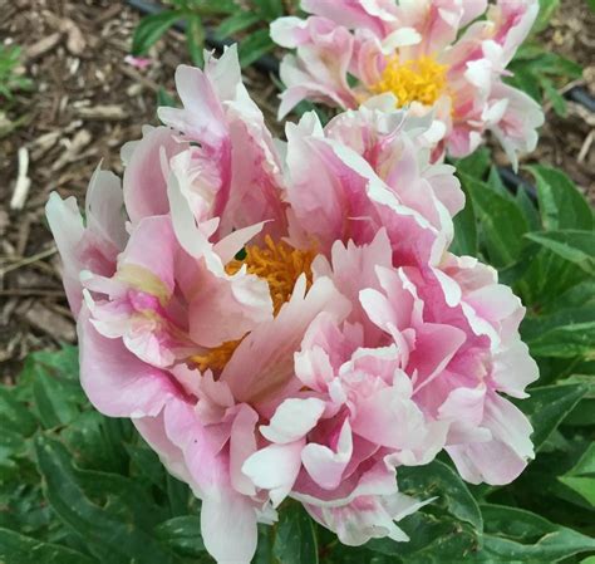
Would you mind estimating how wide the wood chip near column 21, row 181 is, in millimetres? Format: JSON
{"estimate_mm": 8}

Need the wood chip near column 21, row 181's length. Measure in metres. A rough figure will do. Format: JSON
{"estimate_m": 0.03}

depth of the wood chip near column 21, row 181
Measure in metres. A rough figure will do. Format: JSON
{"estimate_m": 0.78}

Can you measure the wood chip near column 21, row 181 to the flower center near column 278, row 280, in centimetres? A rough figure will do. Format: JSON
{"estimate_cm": 43}

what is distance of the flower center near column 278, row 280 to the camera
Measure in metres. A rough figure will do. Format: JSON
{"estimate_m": 0.37}

